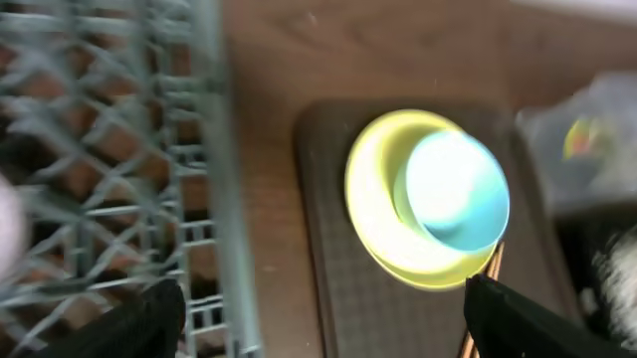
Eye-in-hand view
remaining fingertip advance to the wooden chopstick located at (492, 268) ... 20.6 cm
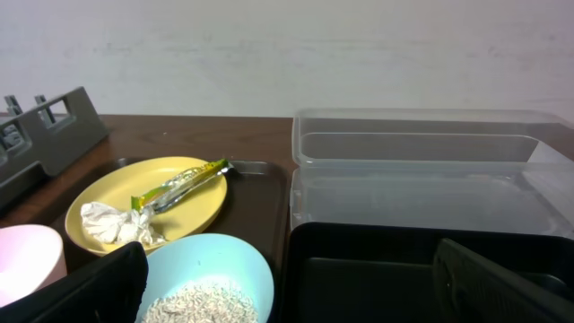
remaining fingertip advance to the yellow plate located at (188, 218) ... 21.5 cm
